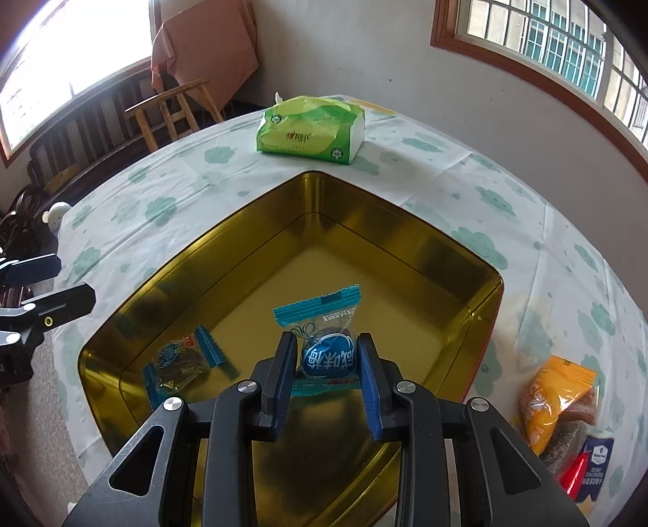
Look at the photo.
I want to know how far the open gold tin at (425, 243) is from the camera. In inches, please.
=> 6.7 in
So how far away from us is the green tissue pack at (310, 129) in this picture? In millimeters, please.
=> 267 mm
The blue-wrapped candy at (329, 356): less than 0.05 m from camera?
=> nope
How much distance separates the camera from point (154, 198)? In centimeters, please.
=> 25.8 cm
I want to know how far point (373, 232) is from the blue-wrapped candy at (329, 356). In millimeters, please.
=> 123 mm
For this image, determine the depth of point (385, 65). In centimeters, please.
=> 89.4 cm
